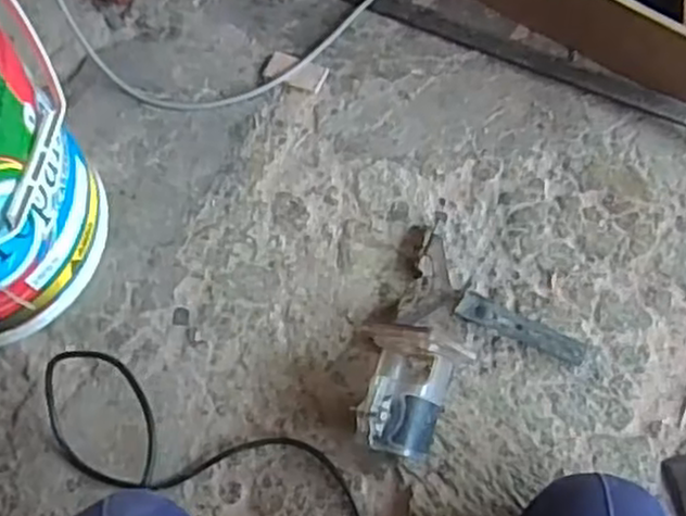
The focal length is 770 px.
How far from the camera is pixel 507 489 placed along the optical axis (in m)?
0.71

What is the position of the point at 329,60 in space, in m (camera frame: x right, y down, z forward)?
(-0.012, -0.223, 0.908)

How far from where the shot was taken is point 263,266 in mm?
816

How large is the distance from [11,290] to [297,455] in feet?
1.00

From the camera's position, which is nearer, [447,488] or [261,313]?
[447,488]

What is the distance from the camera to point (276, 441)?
0.75 metres

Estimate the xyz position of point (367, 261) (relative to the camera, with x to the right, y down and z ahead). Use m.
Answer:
(0.028, 0.005, 0.817)

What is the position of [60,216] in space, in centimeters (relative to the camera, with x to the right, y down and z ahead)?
(-25.7, -3.5, 73.2)

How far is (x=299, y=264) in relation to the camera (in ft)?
2.68

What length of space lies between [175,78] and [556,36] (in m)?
0.44

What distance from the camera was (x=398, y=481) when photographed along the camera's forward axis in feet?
2.37

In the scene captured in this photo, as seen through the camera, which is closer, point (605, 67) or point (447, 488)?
point (447, 488)

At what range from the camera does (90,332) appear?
2.617ft

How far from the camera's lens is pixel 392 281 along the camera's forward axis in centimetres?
80.4

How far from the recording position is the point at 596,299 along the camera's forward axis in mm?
784

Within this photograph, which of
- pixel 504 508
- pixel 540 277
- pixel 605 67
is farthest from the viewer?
pixel 605 67

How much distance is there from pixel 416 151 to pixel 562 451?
0.36m

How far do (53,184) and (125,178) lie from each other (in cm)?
16.2

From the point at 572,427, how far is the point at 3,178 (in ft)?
1.81

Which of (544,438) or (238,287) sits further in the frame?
(238,287)

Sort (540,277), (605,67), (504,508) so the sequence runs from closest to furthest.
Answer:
1. (504,508)
2. (540,277)
3. (605,67)

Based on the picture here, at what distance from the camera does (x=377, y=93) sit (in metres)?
0.89

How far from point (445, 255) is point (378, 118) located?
0.18 metres
